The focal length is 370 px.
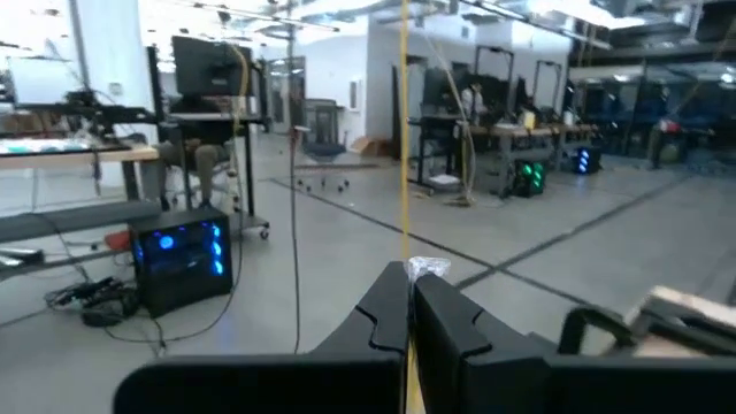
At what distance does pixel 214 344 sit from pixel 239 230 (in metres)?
1.259

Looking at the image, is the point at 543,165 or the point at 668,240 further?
the point at 543,165

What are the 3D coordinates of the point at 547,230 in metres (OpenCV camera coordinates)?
(1.602, 0.178, 3.363)

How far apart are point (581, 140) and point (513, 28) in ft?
6.359

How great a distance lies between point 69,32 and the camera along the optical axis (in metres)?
3.405

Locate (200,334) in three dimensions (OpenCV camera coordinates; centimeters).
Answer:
(-83.4, 60.2, 181.1)

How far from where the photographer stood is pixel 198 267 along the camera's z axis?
206.5 cm

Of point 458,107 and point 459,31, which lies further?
point 459,31

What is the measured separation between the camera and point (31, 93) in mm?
3211

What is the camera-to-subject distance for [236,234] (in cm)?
295.9

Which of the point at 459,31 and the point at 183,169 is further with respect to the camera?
the point at 459,31

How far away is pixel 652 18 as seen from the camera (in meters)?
5.137

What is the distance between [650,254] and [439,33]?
4.043m

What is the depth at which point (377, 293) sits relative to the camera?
8.3cm

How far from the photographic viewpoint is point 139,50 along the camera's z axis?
3773 mm

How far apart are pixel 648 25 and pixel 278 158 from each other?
552.6cm

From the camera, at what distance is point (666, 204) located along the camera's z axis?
428.8 centimetres
